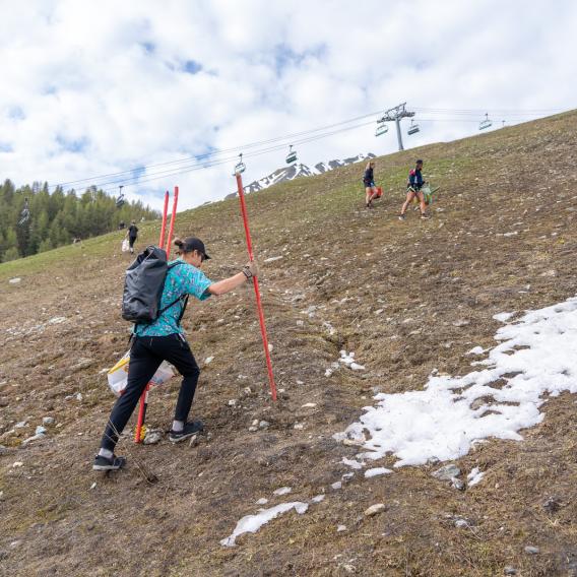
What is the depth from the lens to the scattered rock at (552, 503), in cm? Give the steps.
Edge pixels: (543, 504), (560, 504)
Actual span parallel to the image plane ≈ 13.5 cm
Span in the image = 560 - 543 = 17 px
Focal length ≈ 470 px
Depth = focal length · actual span / span in the image = 470 · 13.5 / 17 = 373.2 cm
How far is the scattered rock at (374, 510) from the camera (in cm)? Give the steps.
Edge pixels: (364, 514), (385, 505)
Actual span parallel to the image plane ≈ 18.9 cm
Span in the image = √((385 - 364)² + (514 - 505)²) = 23 px
Depth = focal length · actual span / span in the image = 470 · 18.9 / 23 = 386.2 cm
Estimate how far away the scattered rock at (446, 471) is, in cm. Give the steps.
Edge pixels: (436, 478), (459, 467)
Actual span parallel to the image plane ≈ 23.7 cm
Span in the image = √((459 - 436)² + (478 - 467)²) = 25 px
Depth = focal length · actual span / span in the image = 470 · 23.7 / 25 = 445.6 cm
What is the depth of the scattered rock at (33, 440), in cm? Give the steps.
Edge pixels: (21, 445), (45, 435)
Actual span parallel to the image plane ≈ 38.2 cm
Span in the image = √((45 - 21)² + (445 - 435)²) = 26 px
Depth = focal length · actual span / span in the image = 470 · 38.2 / 26 = 690.5 cm
